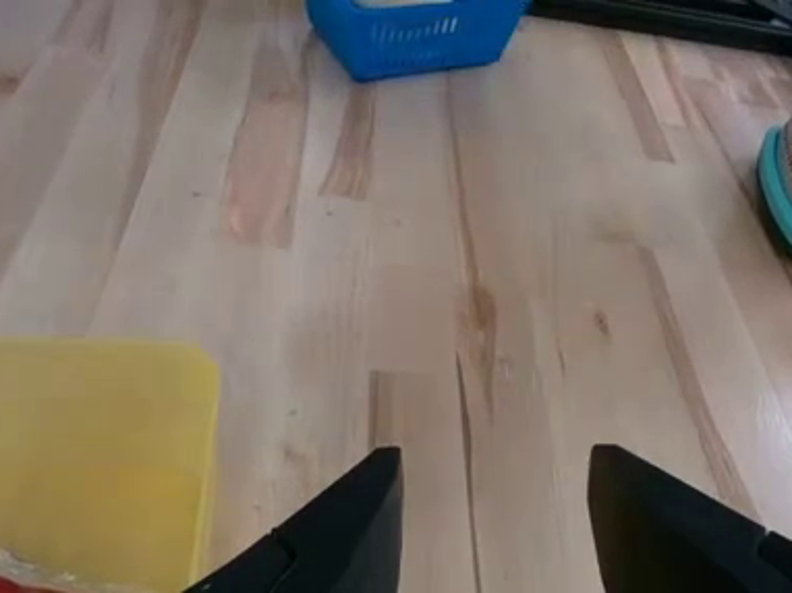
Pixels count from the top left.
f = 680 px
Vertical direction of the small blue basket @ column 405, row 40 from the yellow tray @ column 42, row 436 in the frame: up
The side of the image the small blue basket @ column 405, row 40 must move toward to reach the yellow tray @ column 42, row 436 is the left.
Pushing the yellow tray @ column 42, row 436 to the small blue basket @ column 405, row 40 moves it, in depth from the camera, farther
